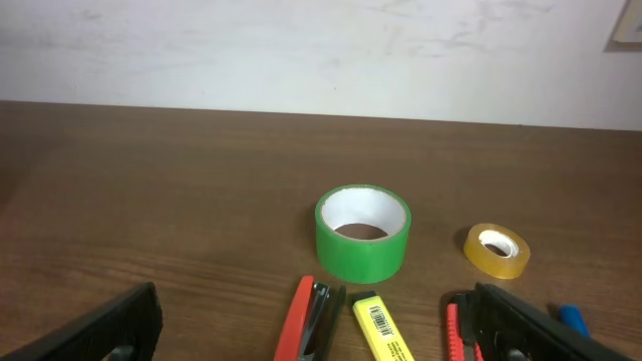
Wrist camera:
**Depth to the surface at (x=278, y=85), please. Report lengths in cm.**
61.4 cm

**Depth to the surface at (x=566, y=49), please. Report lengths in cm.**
50.6 cm

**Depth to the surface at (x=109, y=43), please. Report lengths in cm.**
62.1 cm

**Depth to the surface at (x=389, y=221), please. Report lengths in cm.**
33.0 cm

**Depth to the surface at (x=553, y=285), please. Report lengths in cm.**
29.2 cm

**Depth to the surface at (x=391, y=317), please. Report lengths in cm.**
26.8 cm

